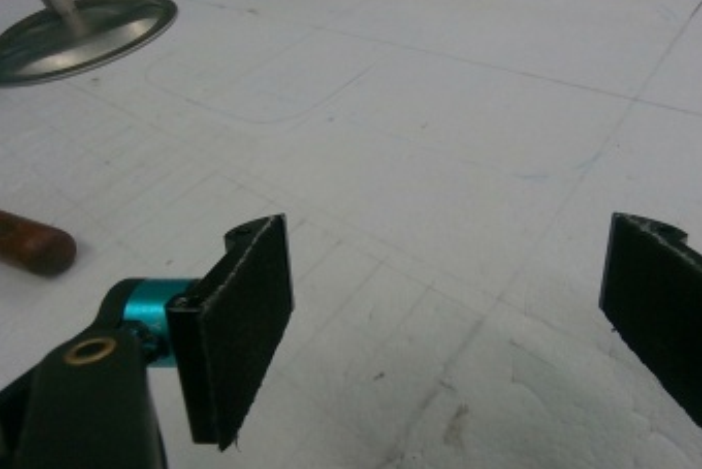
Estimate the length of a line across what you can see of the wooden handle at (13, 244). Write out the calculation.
Actual size ≈ 1.6 cm
Edge pixels: (8, 261), (22, 218)
Size in the image = √((22 − 8)² + (261 − 218)²) = 45 px
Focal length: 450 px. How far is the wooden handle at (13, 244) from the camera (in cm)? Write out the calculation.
Depth = focal length × actual size / size in the image = 450 × 1.6 / 45 = 16.0 cm
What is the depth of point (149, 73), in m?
0.28
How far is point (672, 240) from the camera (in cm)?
8.0
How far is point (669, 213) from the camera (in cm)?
15.2
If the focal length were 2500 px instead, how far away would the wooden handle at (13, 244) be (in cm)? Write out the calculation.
Depth = focal length × actual size / size in the image = 2500 × 1.6 / 45 = 88.9 cm
